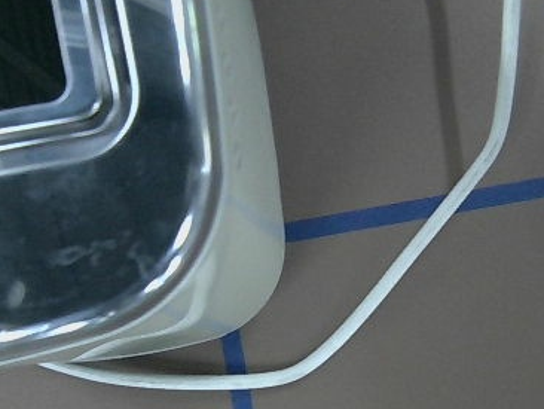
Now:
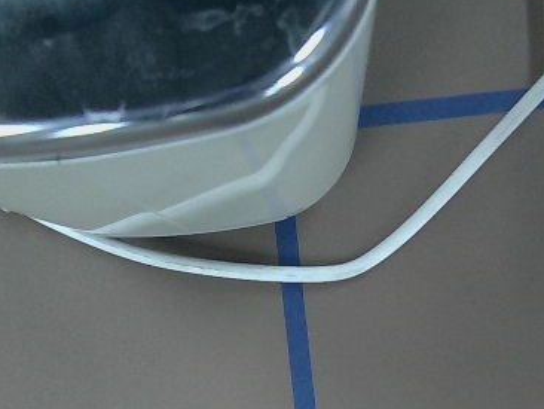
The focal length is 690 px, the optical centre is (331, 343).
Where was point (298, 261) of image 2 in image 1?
[243, 369]
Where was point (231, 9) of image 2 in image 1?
[88, 245]
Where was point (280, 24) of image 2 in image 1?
[130, 254]
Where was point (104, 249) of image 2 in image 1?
[69, 373]
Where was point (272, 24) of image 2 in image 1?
[124, 255]
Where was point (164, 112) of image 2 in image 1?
[40, 332]
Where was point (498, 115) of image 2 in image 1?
[421, 221]
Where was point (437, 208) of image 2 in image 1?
[370, 312]
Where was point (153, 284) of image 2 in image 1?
[112, 398]
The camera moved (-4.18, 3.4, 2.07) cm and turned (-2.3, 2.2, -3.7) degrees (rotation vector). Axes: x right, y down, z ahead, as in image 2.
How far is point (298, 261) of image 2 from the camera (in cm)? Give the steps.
In image 1: (243, 369)
Lens distortion: small
Corrected for the turn = (243, 369) rotated by (2.3, -2.2, 3.7) degrees = (215, 335)
Shift in x = 215 - 298 = -83 px
Pixels from centre = 215 - 331 = -116 px
Depth = (focal length × move right - pixels from centre × move ahead) / shift = (690 × (-4.18) - (-116) × 2.07) / (-83) = (-2884.2 - (-240.12)) / (-83) = -2644.08 / (-83) = 31.9 cm
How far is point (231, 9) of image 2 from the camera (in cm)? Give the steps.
In image 1: (88, 245)
Lens distortion: small
Corrected for the turn = (88, 245) rotated by (2.3, -2.2, 3.7) degrees = (64, 198)
Shift in y = 198 - 9 = 189 px
Pixels from centre = 198 - 343 = -145 px
Depth = (focal length × move down - pixels from centre × move ahead) / shift = (690 × 3.4 - (-145) × 2.07) / 189 = (2346 - (-300.15)) / 189 = 2646.15 / 189 = 14.0 cm
